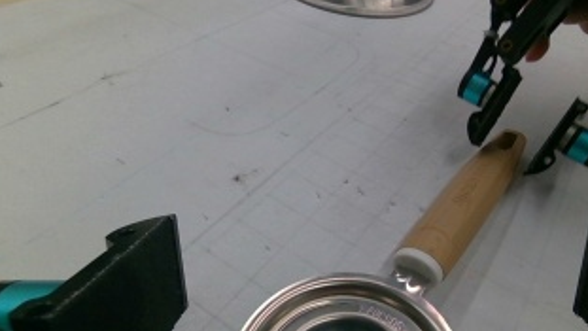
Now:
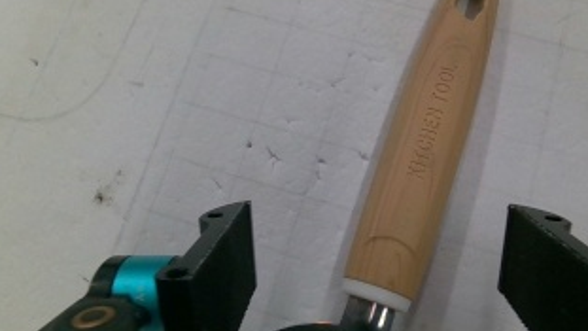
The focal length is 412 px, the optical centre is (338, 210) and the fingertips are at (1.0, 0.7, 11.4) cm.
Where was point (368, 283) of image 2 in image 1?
[415, 248]
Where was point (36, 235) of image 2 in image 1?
[185, 185]
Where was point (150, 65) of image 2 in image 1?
[296, 128]
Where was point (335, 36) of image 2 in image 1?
[416, 148]
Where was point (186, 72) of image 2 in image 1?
[317, 138]
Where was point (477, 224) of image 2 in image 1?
[497, 268]
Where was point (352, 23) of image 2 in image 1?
[428, 145]
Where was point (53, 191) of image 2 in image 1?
[208, 167]
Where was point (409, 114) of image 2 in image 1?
[459, 179]
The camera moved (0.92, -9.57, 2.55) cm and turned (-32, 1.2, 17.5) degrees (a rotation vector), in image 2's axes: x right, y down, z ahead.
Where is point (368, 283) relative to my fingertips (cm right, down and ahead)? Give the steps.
Match in image 1: (415, 248)
Lens distortion: small
Without the rotation = (415, 248) rotated by (32, -1.2, -17.5) degrees = (386, -22)
Disparity in y = -22 - 283 = -305 px
Pixels from centre = -22 - 210 = -232 px
Depth = (focal length * move down - pixels from centre * move ahead) / disparity = (412 * (-9.57) - (-232) * 2.55) / (-305) = (-3942.84 - (-591.6)) / (-305) = -3351.24 / (-305) = 11.0 cm
Right of the camera = (x - centre x) * depth / focal length = (368 - 338) * 11.0 / 412 = 0.8 cm
Down from the camera = (y - centre y) * depth / focal length = (283 - 210) * 11.0 / 412 = 1.9 cm
From the fingertips = (right, down, depth) - fingertips = (0.8, 1.9, 11.0) - (1.0, 0.7, 11.4) = (-0.2, 1.2, -0.4) cm
Between the fingers? maybe
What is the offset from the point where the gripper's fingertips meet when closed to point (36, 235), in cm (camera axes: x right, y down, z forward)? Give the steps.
Match in image 1: (185, 185)
Lens distortion: small
Without the rotation = (185, 185) rotated by (32, -1.2, -17.5) degrees = (106, -15)
Disparity in y = -15 - 235 = -250 px
Pixels from centre = -15 - 210 = -225 px
Depth = (focal length * move down - pixels from centre * move ahead) / disparity = (412 * (-9.57) - (-225) * 2.55) / (-250) = (-3942.84 - (-573.75)) / (-250) = -3369.09 / (-250) = 13.5 cm
Right of the camera = (x - centre x) * depth / focal length = (36 - 338) * 13.5 / 412 = -9.9 cm
Down from the camera = (y - centre y) * depth / focal length = (235 - 210) * 13.5 / 412 = 0.8 cm
From the fingertips = (right, down, depth) - fingertips = (-9.9, 0.8, 13.5) - (1.0, 0.7, 11.4) = (-10.9, 0.1, 2.1) cm
Between the fingers? no
